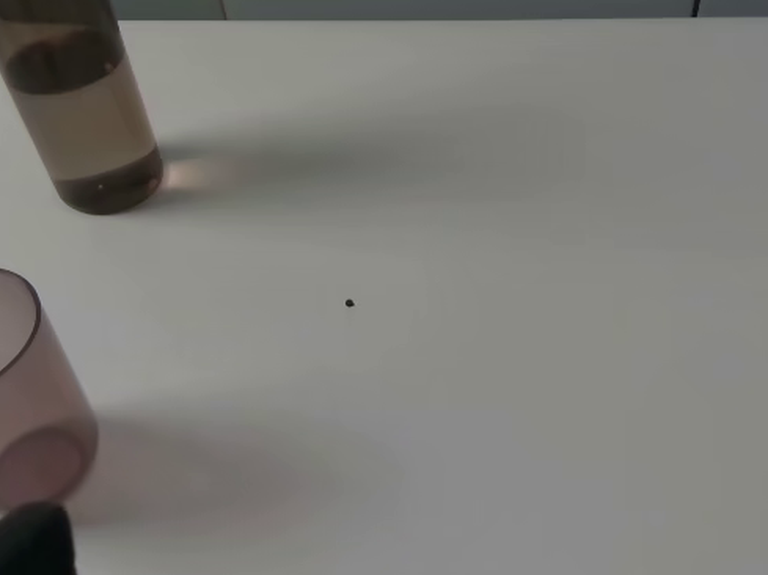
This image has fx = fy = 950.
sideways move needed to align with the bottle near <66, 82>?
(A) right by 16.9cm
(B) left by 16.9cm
B
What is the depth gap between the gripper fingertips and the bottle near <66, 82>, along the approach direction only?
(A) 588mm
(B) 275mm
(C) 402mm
C
